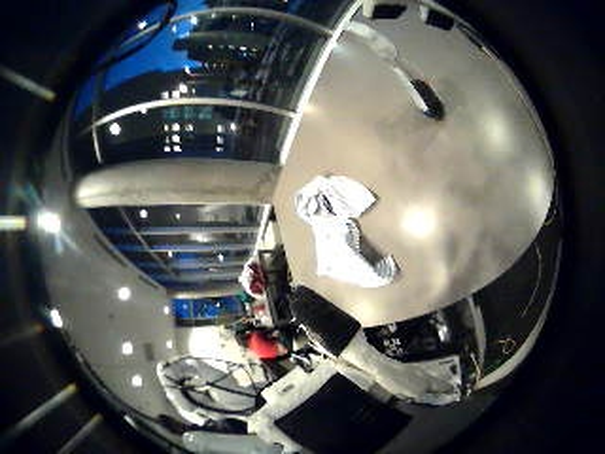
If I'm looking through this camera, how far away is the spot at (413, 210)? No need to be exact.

246 mm

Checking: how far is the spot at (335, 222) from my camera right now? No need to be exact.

414 mm

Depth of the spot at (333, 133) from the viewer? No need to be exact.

470 mm

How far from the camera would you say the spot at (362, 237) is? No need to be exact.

373 mm

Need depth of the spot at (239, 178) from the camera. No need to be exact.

1643 mm

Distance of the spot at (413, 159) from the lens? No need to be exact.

235 mm

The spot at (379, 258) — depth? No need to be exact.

321 mm

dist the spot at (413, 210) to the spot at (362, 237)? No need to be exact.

156 mm

